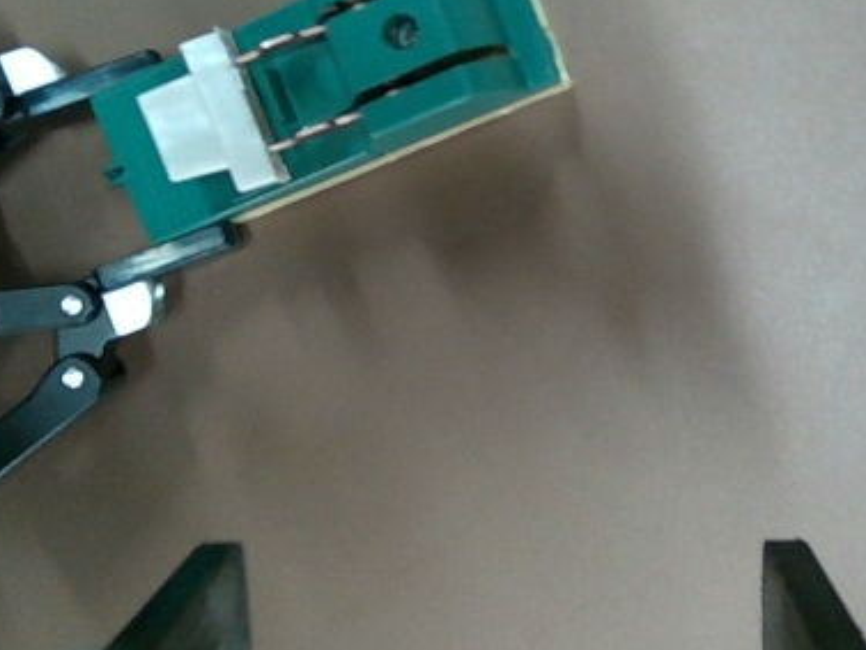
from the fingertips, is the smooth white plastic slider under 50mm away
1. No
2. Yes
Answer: 1
